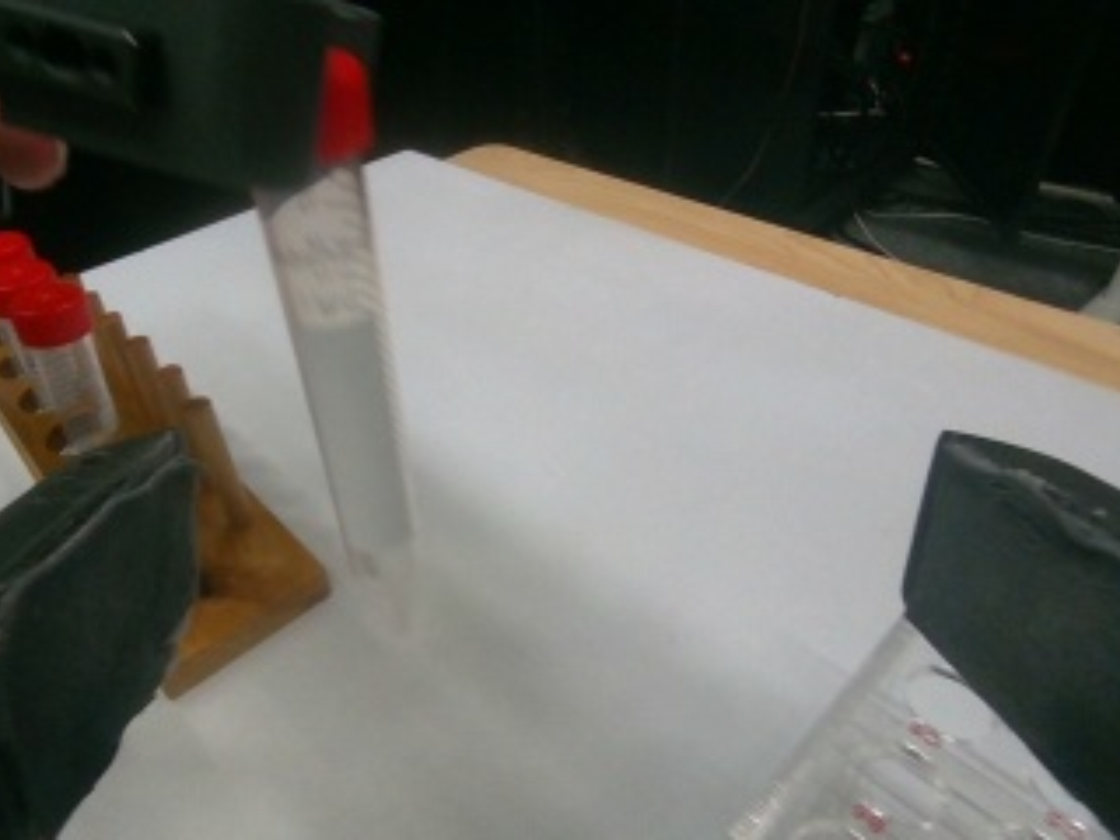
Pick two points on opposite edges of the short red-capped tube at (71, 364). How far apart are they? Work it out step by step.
True size ≈ 2.1 cm
Opposite edges: (31, 378), (97, 355)
Apparent size = √((97 − 31)² + (378 − 355)²) = 70 px
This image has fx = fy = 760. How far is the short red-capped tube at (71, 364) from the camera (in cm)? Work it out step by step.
Depth = focal length × true size ÷ apparent size = 760 × 2.1 ÷ 70 = 22.8 cm
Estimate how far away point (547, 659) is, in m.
0.26
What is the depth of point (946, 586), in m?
0.08
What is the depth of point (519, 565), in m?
0.29
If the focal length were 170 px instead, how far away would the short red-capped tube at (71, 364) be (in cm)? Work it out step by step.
Depth = focal length × true size ÷ apparent size = 170 × 2.1 ÷ 70 = 5.1 cm
